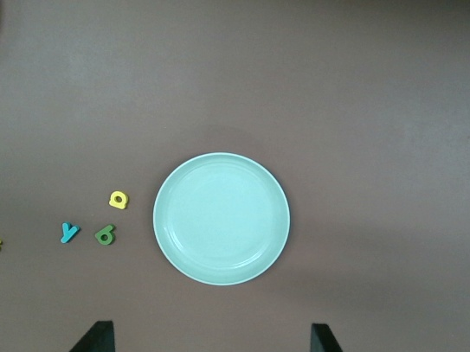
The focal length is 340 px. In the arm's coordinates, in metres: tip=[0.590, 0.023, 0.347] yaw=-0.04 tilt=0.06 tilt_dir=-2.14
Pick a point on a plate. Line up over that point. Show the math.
Plate: at (221, 214)
Where the gripper would land: (235, 209)
Error right in the picture ≈ -0.022 m
Error up in the picture ≈ -0.006 m
Picture right, in the arm's axes = (cos(yaw), sin(yaw)) = (cos(-0.04), sin(-0.04)) = (0.999, -0.040)
Picture up, in the arm's axes = (-sin(yaw), cos(yaw)) = (0.040, 0.999)
Move = error right × picture right + error up × picture up = -0.022 × (0.999, -0.040) + (-0.006) × (0.040, 0.999) = (-0.022, -0.005) m
Goal = tip + move = (0.590, 0.023) + (-0.022, -0.005) = (0.568, 0.018) m
Length of the move = √((-0.022)² + (-0.005)²) = 0.023 m
Lined up before the move (within 0.02 m)? 0.023 ≥ 0.02, so no
